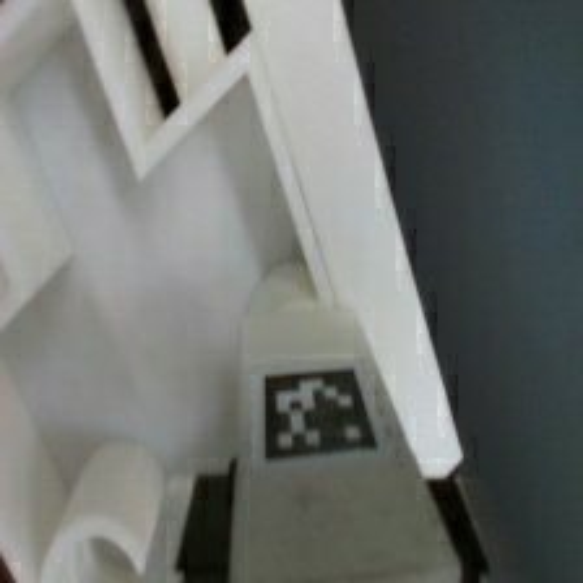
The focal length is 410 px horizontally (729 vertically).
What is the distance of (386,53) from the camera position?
133 mm

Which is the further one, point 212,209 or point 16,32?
point 212,209

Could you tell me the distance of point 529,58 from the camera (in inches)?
5.44

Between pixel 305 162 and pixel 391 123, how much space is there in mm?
43

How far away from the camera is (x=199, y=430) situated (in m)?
0.146

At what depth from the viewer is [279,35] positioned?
10.2 centimetres

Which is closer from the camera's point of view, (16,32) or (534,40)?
(16,32)

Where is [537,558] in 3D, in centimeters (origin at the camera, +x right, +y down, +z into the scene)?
(10.0, 6.4, 17.1)

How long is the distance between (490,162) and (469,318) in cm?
3.2

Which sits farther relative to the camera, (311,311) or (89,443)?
(89,443)

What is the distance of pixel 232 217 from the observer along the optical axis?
0.135 meters

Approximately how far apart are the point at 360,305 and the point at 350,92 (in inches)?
1.30

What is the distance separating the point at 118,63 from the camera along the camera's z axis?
0.104 m

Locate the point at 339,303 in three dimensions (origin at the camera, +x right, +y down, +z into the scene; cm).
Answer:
(1.2, 0.3, 11.5)

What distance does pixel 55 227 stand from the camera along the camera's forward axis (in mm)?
126

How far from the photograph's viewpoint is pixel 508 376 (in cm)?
15.6

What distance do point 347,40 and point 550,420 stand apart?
122 millimetres
